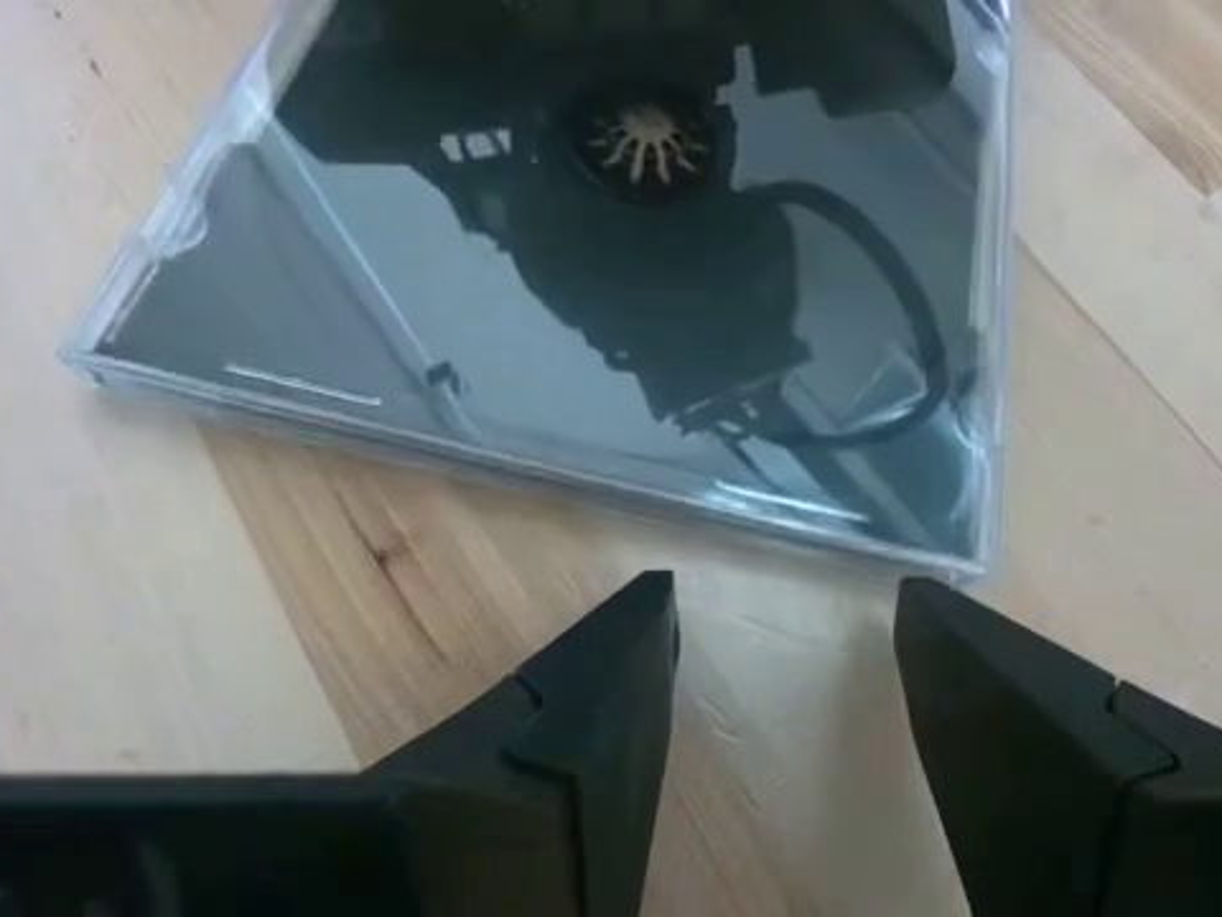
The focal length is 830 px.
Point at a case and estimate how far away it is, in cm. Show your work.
Pixel: (579, 243)
Edge pixels: (109, 272), (1005, 288)
Apparent span = √((1005 - 109)² + (288 - 272)²) = 896 px
Actual span ≈ 14.0 cm
Distance from the camera = focal length × actual span / apparent span = 830 × 14.0 / 896 = 13.0 cm
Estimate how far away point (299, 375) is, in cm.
11.7
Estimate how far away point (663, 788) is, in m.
0.103
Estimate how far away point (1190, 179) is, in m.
0.161
